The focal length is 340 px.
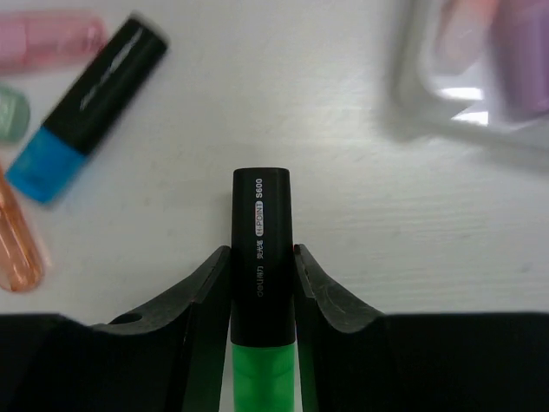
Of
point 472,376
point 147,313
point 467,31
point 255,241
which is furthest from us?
point 467,31

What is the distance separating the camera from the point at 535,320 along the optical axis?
33 mm

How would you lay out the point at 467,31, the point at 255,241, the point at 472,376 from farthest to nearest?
the point at 467,31 > the point at 255,241 > the point at 472,376

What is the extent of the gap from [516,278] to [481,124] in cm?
8.2

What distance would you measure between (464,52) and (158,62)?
15.3 cm

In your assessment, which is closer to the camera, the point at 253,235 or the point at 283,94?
the point at 253,235

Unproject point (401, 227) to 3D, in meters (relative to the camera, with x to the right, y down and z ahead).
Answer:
(0.066, 0.011, 0.178)

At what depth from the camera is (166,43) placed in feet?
0.591

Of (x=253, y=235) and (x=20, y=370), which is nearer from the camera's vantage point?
(x=20, y=370)

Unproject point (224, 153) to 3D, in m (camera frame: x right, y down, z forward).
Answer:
(-0.026, -0.028, 0.179)

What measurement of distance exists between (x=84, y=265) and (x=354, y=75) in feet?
0.571

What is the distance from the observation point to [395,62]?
0.177 meters

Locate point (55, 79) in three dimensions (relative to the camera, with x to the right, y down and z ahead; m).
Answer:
(-0.117, -0.068, 0.182)

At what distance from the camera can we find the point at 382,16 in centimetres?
17.8

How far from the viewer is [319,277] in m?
0.103

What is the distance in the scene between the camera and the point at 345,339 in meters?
0.044

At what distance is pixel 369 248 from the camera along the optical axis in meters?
0.178

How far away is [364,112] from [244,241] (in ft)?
0.312

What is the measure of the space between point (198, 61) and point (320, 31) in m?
0.066

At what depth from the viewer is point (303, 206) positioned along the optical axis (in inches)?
7.05

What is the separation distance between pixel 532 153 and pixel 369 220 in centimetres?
9.1

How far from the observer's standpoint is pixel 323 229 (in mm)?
179

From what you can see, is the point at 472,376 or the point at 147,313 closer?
the point at 472,376
